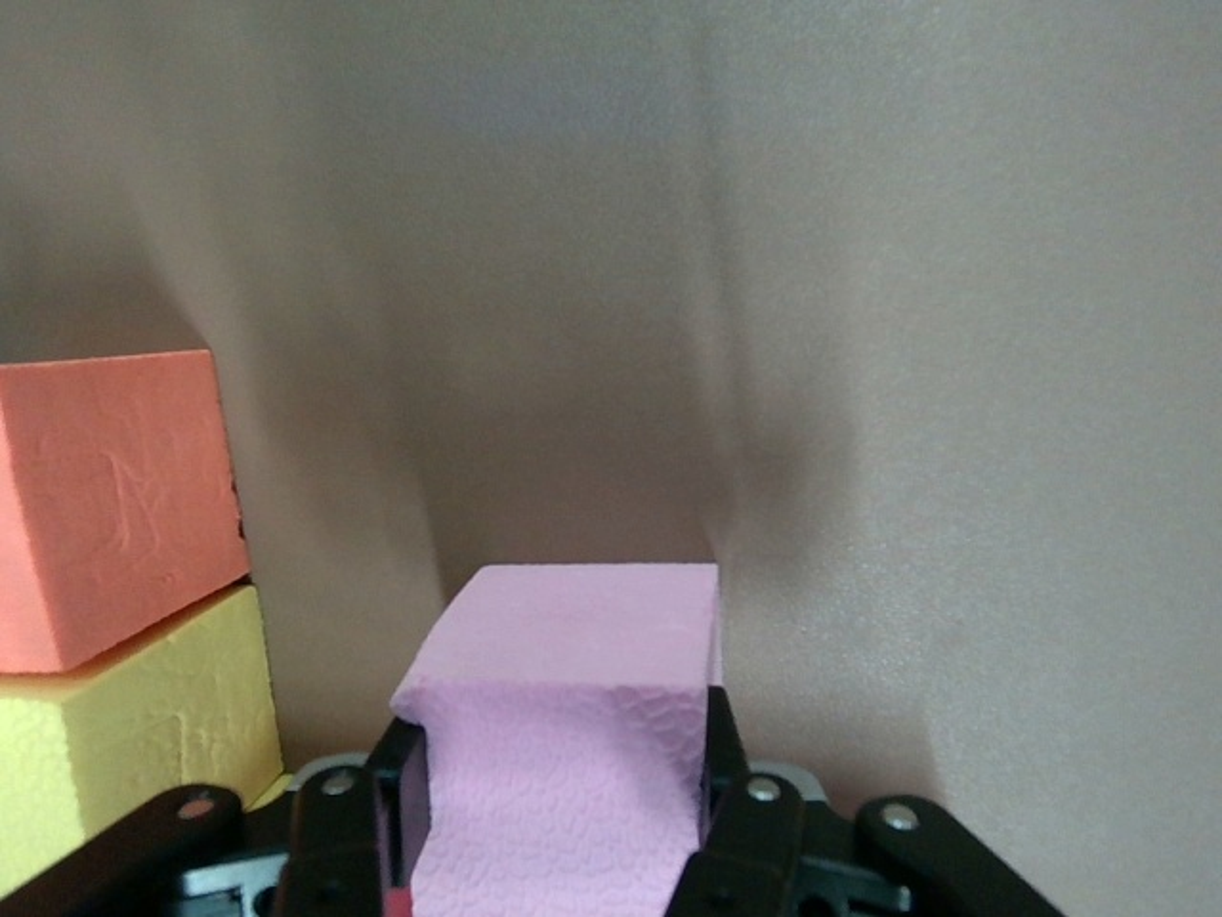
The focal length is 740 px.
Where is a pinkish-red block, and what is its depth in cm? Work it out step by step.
Position in the image: (121, 533)
Edge pixels: (124, 358), (124, 639)
Size in pixels = 639 - 358 = 281 px
Actual size: about 6.2 cm
Depth = focal length * actual size / size in pixels = 740 * 6.2 / 281 = 16.3 cm
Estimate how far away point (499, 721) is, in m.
0.13
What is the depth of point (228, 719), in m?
0.19
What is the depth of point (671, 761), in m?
0.13
